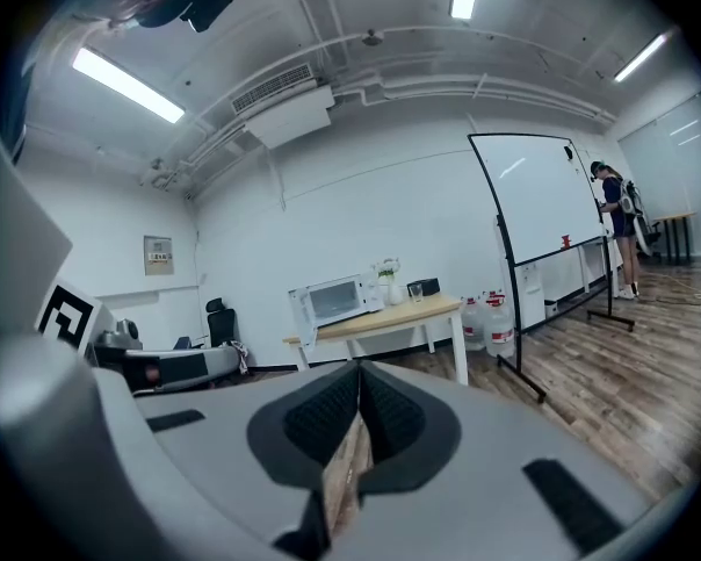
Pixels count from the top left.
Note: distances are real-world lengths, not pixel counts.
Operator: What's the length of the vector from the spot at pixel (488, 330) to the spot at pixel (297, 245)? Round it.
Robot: Around 7 feet.
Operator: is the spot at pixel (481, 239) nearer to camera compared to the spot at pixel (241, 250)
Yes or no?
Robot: Yes.
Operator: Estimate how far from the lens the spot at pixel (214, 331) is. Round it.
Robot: Around 7 feet.
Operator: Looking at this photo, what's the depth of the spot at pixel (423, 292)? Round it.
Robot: Around 4 feet.
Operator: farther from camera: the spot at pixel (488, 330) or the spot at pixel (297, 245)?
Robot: The spot at pixel (297, 245).
